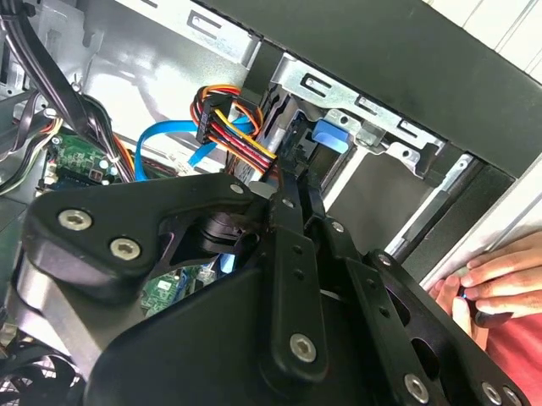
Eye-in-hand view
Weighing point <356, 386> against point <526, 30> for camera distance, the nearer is point <356, 386>.
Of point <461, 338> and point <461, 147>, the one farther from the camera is point <461, 147>.
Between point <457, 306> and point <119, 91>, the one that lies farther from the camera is point <457, 306>.
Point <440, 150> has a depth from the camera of 15.0cm.
